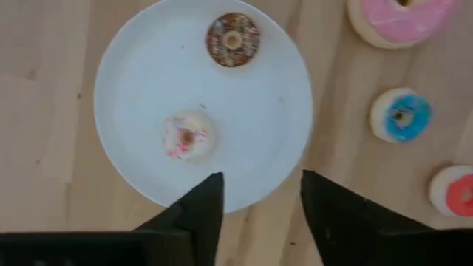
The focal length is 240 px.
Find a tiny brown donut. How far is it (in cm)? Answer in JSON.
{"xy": [233, 39], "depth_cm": 21.7}
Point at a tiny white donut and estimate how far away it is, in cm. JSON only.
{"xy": [188, 136], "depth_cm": 23.1}
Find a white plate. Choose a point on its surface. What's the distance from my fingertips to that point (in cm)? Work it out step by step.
Where the fingertips would meet: pixel (260, 176), depth ~ 11.0 cm
White plate: pixel (140, 66), depth ~ 22.6 cm
Ahead = object depth - fingertip depth = 22.6 - 11.0 = 11.6 cm
Right of the fingertips ~ -10.3 cm
Down from the fingertips ~ -8.4 cm
Straight-line distance = sqrt(ahead**2 + right**2 + down**2) = sqrt(11.6**2 + (-10.3)**2 + (-8.4)**2) = 17.6 cm
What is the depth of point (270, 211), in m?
0.258
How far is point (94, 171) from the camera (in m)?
0.255
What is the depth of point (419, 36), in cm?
20.9
